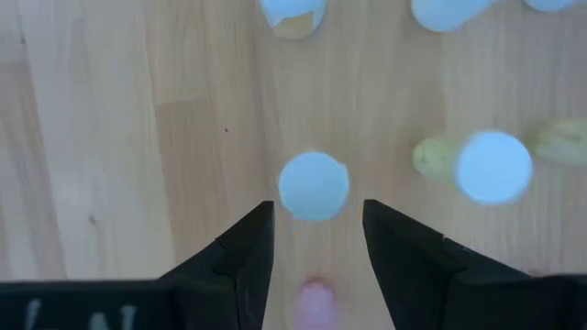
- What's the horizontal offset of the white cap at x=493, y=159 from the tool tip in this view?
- 6.2 cm right.
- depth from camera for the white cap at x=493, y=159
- 10.7 cm.
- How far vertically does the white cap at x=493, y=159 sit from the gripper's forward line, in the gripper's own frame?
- 1.9 cm up.
